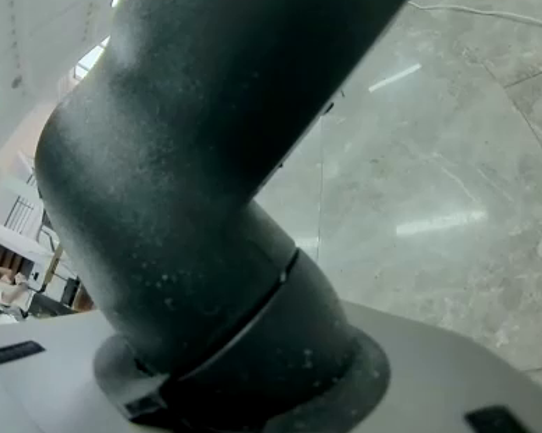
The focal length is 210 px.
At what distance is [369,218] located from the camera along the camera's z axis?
36.3 centimetres

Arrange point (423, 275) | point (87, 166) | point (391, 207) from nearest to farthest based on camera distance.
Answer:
point (87, 166) → point (423, 275) → point (391, 207)

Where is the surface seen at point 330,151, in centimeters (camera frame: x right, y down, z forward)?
(14.3, -15.0, 48.1)

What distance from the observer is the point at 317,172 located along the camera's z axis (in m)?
0.484

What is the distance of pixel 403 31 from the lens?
430 millimetres

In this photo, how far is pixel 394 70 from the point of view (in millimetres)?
420

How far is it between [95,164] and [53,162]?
29mm

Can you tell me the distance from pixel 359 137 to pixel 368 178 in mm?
110

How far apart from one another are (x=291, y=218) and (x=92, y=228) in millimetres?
428

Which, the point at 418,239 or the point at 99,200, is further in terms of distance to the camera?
the point at 418,239

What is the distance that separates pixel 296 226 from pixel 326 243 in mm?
85

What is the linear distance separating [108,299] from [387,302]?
0.336 m

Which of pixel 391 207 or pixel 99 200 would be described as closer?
pixel 99 200

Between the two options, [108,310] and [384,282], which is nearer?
[108,310]

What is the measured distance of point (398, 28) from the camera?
445 millimetres

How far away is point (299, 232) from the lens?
456 millimetres

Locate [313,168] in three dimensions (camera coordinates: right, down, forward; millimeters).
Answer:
(104, -114, 499)

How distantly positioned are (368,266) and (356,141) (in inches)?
10.46

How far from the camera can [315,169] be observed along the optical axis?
1.628 ft

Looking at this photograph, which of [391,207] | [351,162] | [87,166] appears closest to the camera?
[87,166]

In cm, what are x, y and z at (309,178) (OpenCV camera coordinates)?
(9.2, -9.0, 49.6)

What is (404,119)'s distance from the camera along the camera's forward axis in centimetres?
37.1

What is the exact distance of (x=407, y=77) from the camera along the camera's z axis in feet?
1.279
